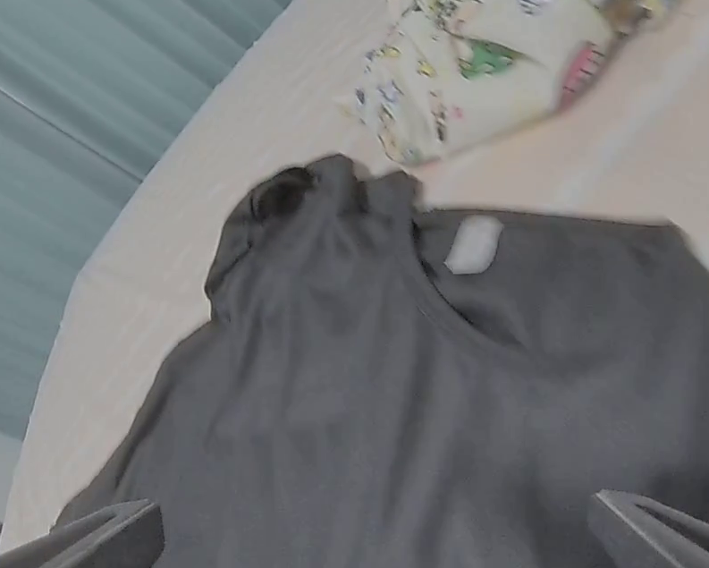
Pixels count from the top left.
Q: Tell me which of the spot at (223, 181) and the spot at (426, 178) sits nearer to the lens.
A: Pretty sure it's the spot at (426, 178).
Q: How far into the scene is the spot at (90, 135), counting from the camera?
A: Its depth is about 1439mm.
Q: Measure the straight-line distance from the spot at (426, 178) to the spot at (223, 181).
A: Just about 411mm.
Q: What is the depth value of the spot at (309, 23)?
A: I'd say 788mm.
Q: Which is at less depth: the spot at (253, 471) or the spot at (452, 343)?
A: The spot at (452, 343), by the look of it.
